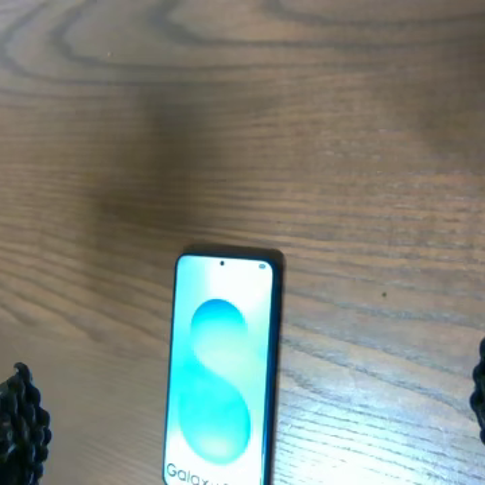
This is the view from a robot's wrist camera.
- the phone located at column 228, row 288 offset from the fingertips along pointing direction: 16 cm.
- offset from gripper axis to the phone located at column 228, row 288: 1 cm left / 7 cm down.
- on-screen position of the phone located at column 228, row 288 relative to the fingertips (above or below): Above.
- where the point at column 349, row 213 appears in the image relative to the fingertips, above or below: Above.
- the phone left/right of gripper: Left.
